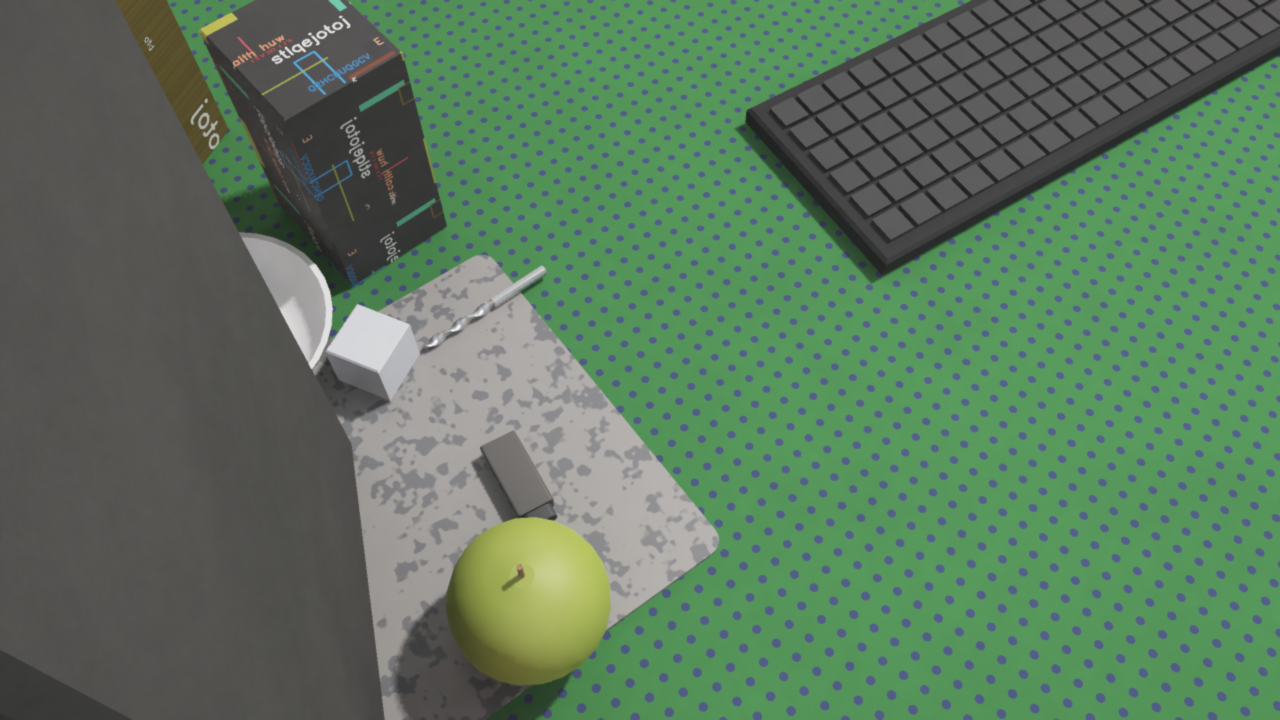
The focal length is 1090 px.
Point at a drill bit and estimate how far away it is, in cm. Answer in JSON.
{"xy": [489, 305], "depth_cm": 57.6}
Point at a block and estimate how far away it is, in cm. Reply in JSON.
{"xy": [373, 352], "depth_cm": 53.2}
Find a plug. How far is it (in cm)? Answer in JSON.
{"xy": [518, 477], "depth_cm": 52.0}
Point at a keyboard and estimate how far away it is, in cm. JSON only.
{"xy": [997, 107], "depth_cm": 63.5}
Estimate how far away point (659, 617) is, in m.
0.499
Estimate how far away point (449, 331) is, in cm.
56.7
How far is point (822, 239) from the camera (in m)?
0.605
